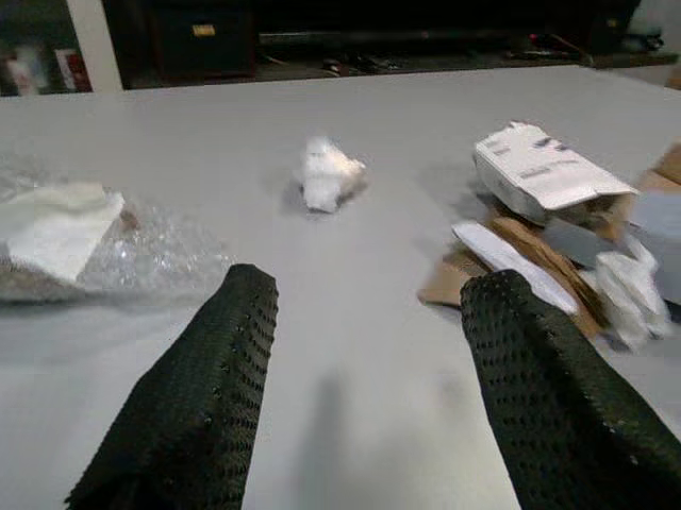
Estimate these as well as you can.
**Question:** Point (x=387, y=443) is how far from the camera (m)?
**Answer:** The camera is 0.179 meters from point (x=387, y=443).

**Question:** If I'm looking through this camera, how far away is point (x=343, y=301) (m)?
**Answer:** Looks like 0.253 meters.

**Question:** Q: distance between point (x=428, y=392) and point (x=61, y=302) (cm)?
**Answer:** About 20.7 centimeters apart.

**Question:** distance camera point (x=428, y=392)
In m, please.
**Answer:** Point (x=428, y=392) sits about 0.202 meters away.

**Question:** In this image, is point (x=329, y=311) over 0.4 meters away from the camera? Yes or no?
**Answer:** no

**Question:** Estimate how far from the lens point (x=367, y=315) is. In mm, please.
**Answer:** 244 millimeters or so.

